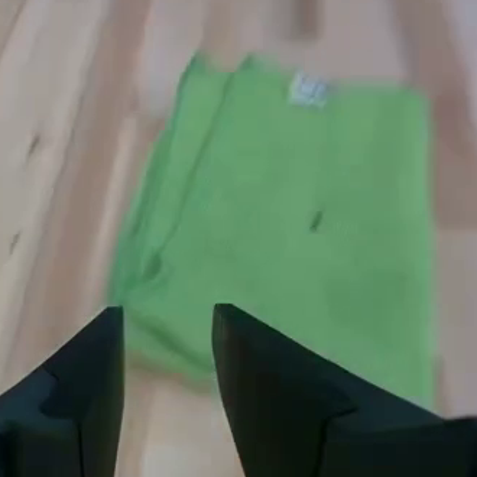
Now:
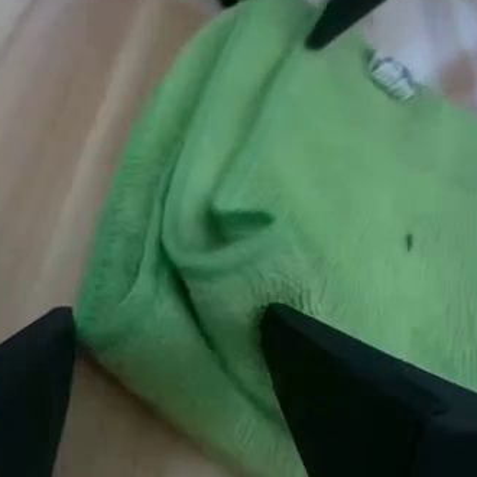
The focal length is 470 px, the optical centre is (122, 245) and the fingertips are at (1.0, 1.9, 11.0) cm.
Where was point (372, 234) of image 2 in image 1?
[283, 227]
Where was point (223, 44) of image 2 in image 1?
[169, 144]
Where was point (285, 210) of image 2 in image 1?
[209, 239]
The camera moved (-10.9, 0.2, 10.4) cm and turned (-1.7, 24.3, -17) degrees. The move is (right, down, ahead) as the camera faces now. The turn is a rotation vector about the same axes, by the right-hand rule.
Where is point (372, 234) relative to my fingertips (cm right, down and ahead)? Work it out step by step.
Match in image 1: (283, 227)
Lens distortion: small
With the camera's turn undone = (283, 227) rotated by (1.7, -24.3, 17) degrees = (81, 231)
Disparity in x = 81 - 372 = -291 px
Pixels from centre = 81 - 122 = -41 px
Depth = (focal length * move right - pixels from centre * move ahead) / disparity = (470 * (-10.9) - (-41) * 10.4) / (-291) = (-5123 - (-426.4)) / (-291) = -4696.6 / (-291) = 16.1 cm
Right of the camera = (x - centre x) * depth / focal length = (372 - 122) * 16.1 / 470 = 8.6 cm
Down from the camera = (y - centre y) * depth / focal length = (234 - 245) * 16.1 / 470 = -0.4 cm
From the fingertips = (right, down, depth) - fingertips = (8.6, -0.4, 16.1) - (1.0, 1.9, 11.0) = (7.6, -2.3, 5.1) cm
If I closed now, would that point be between the fingertips? no
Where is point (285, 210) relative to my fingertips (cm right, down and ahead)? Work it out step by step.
Match in image 1: (209, 239)
Lens distortion: small
With the camera's turn undone = (209, 239) rotated by (1.7, -24.3, 17) degrees = (9, 221)
Disparity in x = 9 - 285 = -276 px
Pixels from centre = 9 - 122 = -113 px
Depth = (focal length * move right - pixels from centre * move ahead) / disparity = (470 * (-10.9) - (-113) * 10.4) / (-276) = (-5123 - (-1175.2)) / (-276) = -3947.8 / (-276) = 14.3 cm
Right of the camera = (x - centre x) * depth / focal length = (285 - 122) * 14.3 / 470 = 5.0 cm
Down from the camera = (y - centre y) * depth / focal length = (210 - 245) * 14.3 / 470 = -1.1 cm
From the fingertips = (right, down, depth) - fingertips = (5.0, -1.1, 14.3) - (1.0, 1.9, 11.0) = (4.0, -3.0, 3.3) cm
If I closed now, would that point be between the fingertips? no
